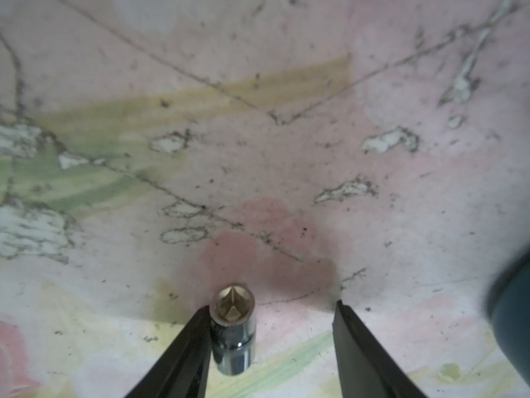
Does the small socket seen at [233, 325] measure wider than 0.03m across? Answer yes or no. No.
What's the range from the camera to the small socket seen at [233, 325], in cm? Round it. 8cm.
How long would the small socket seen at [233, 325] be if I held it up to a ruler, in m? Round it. 0.04m.
